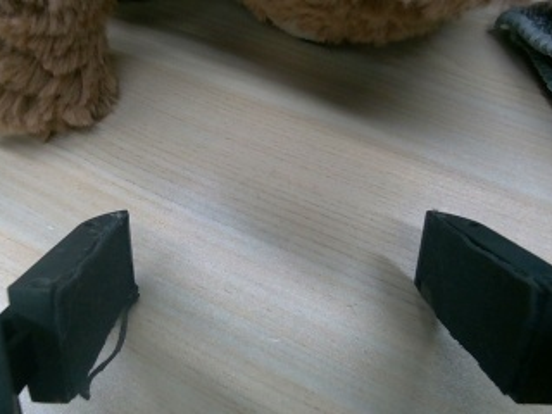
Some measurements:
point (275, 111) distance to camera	5.3 inches
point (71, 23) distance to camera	3.8 inches
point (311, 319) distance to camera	3.9 inches
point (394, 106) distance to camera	5.5 inches
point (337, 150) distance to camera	5.0 inches
